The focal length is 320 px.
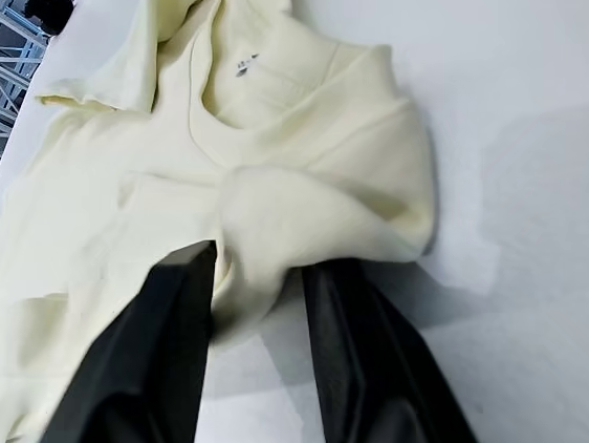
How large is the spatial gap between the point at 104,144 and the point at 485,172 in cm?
26.1

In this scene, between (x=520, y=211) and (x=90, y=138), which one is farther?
(x=90, y=138)

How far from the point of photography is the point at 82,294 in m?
0.166

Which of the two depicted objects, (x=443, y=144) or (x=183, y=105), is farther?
(x=183, y=105)

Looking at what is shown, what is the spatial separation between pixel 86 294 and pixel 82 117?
212mm

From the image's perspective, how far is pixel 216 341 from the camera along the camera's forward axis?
3.56 inches

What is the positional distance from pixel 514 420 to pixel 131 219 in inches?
6.75

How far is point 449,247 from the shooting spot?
80 millimetres

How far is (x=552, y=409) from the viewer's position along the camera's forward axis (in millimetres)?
61

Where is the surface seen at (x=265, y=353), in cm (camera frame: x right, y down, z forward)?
(-0.9, 4.2, 9.8)

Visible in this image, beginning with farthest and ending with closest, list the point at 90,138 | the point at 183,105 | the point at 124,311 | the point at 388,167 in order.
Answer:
the point at 90,138 → the point at 183,105 → the point at 388,167 → the point at 124,311

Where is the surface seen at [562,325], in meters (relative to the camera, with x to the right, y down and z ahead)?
(0.055, 0.021, 0.066)

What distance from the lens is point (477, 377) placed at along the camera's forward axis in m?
0.069

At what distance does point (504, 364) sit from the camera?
2.66 inches

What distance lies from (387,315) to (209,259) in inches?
1.72

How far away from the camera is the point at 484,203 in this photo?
81 millimetres

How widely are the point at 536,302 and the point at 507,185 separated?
0.029 metres

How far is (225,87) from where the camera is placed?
0.523ft

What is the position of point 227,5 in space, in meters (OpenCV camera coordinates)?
(-0.036, -0.117, 0.180)

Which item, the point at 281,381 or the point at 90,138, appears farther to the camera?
the point at 90,138

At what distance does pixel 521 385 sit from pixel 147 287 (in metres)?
0.080

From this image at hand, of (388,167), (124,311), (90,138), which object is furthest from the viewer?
(90,138)

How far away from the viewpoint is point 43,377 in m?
0.164
